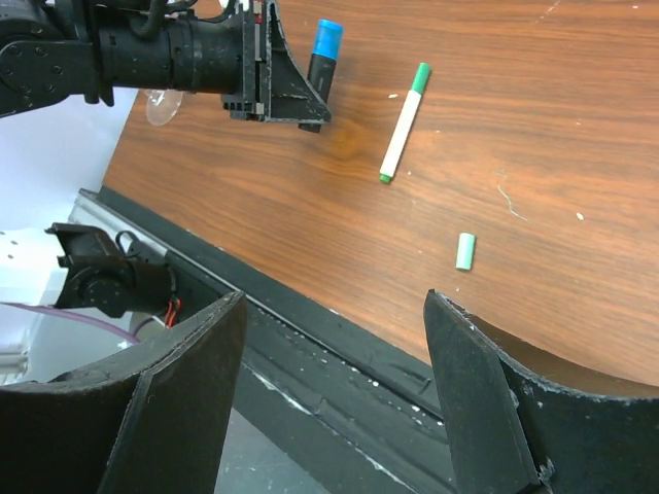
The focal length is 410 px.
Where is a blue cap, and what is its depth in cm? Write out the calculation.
Pixel: (331, 31)
Endpoints: (325, 56), (332, 21)
Apparent size = sqrt((332 - 325)**2 + (56 - 21)**2) = 36 px
Actual size ~ 3.2 cm
Depth = focal length * actual size / apparent size = 410 * 3.2 / 36 = 36.4 cm
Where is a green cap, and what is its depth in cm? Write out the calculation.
Pixel: (422, 76)
Endpoints: (416, 92), (427, 64)
Apparent size = sqrt((427 - 416)**2 + (92 - 64)**2) = 30 px
Actual size ~ 3.0 cm
Depth = focal length * actual size / apparent size = 410 * 3.0 / 30 = 41.0 cm
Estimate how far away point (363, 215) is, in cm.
40.9
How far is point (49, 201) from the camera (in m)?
0.650
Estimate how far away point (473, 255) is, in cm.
35.0
